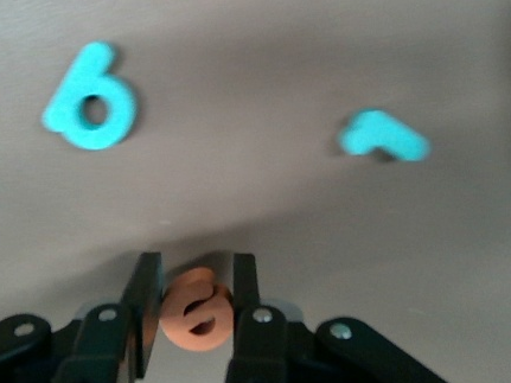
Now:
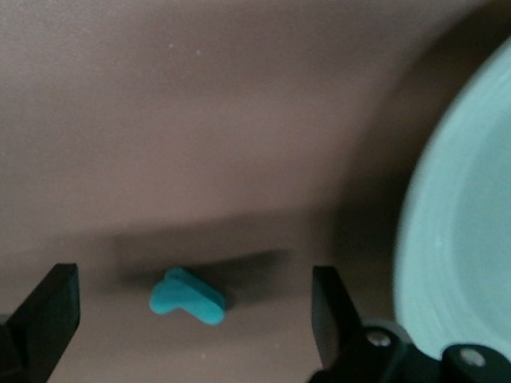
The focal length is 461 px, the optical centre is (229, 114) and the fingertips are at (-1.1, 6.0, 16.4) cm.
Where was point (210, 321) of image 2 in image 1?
[414, 158]
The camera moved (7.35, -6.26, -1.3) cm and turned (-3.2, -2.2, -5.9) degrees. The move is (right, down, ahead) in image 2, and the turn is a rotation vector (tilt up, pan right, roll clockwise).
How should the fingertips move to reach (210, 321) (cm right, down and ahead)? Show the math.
In image 1: (414, 158)
Lens distortion: small
Without the rotation = (414, 158) rotated by (3.2, 2.2, 5.9) degrees = (430, 153)
Parallax in x = 430 − 210 = 220 px
Pixels from centre = 430 − 229 = 201 px
Depth = (focal length × move right − pixels from centre × move ahead) ÷ parallax = (461 × 7.35 − 201 × (-1.3)) ÷ 220 = (3388.35 − (-261.3)) ÷ 220 = 3649.65 ÷ 220 = 16.6 cm
Right of the camera = (x − centre x) × depth ÷ focal length = (210 − 229) × 16.6 ÷ 461 = -0.7 cm
Down from the camera = (y − centre y) × depth ÷ focal length = (321 − 114) × 16.6 ÷ 461 = 7.5 cm
From the fingertips = (right, down, depth) − fingertips = (-0.7, 7.5, 16.6) − (-1.1, 6.0, 16.4) = (0.4, 1.5, 0.2) cm
Between the fingers? maybe
